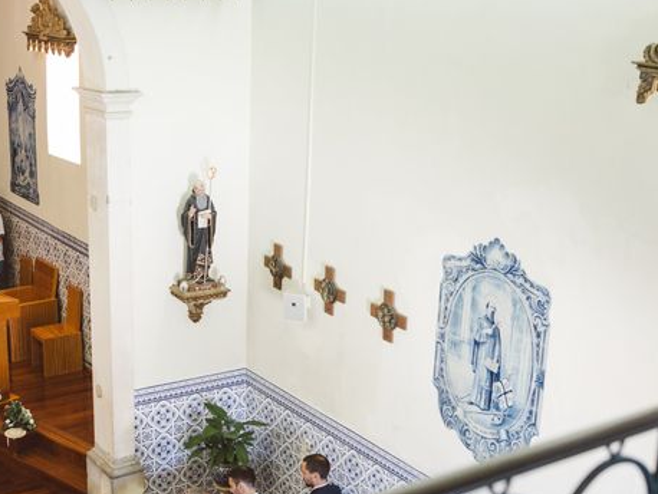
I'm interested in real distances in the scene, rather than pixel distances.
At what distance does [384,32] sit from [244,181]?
2.19 metres

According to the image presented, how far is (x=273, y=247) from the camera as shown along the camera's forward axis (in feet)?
29.9

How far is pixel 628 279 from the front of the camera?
6.10 metres

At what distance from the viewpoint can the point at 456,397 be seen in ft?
24.1

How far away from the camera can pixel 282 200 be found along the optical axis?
8949mm

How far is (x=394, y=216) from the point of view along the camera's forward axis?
305 inches

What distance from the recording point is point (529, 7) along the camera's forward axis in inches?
257

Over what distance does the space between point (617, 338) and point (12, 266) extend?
9432 mm

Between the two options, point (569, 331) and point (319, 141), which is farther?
point (319, 141)

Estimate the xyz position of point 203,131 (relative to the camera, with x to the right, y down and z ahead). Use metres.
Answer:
(-1.01, -0.93, 8.97)

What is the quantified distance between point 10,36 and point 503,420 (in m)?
8.48

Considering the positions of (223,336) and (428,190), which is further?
(223,336)

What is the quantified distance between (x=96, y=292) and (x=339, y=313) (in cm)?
207

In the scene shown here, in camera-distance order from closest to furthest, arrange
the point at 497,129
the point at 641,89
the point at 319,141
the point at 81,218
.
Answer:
the point at 641,89 → the point at 497,129 → the point at 319,141 → the point at 81,218

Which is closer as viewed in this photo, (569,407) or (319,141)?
(569,407)

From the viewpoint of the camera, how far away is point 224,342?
9.57 m

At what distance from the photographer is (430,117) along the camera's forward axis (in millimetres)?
7340

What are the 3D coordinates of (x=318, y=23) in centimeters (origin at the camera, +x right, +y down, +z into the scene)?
(-8, -165, 827)

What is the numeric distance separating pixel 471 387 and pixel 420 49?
7.30ft

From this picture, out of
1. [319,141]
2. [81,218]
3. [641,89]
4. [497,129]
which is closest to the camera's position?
[641,89]

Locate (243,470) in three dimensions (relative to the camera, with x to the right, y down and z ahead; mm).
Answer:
(-619, 1618, 8024)

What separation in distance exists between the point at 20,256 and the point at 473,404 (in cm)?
783

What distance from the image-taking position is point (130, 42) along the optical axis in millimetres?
8439
